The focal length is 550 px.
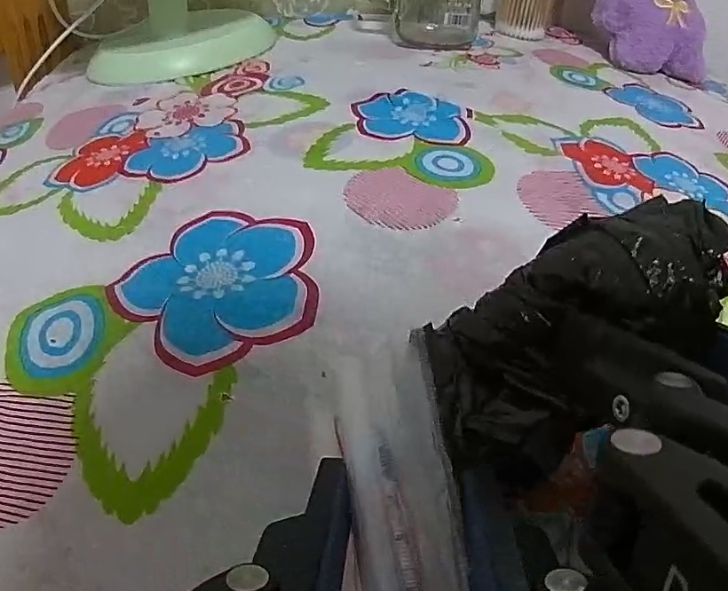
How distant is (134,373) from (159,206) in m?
0.106

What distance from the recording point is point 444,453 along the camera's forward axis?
0.120 m

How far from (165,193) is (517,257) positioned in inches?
6.83

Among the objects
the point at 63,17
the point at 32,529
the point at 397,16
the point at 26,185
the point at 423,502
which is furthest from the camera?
the point at 63,17

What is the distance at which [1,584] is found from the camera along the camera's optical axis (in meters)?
0.117

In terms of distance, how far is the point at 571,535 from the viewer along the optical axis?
134mm

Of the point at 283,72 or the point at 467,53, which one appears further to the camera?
the point at 467,53

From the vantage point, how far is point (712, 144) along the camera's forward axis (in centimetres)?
34.5

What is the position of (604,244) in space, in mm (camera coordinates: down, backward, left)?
(-13, -127, -59)

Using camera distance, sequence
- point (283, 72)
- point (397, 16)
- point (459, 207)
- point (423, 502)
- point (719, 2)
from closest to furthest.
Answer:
point (423, 502), point (459, 207), point (283, 72), point (397, 16), point (719, 2)

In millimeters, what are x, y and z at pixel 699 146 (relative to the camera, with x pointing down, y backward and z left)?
(-114, -336, -242)

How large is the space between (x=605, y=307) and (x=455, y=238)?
118 mm

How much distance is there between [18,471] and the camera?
0.146 m

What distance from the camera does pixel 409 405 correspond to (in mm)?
131

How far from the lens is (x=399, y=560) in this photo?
0.102 m

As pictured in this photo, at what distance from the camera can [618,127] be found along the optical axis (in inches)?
13.54

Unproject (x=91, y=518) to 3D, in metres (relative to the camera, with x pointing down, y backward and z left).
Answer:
(0.063, -0.137, 0.081)

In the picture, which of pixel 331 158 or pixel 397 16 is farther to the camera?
pixel 397 16

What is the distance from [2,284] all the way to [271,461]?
0.160 metres

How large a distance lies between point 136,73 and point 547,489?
1.373 feet

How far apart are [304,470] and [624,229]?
110 millimetres

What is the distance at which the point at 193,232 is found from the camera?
0.779ft
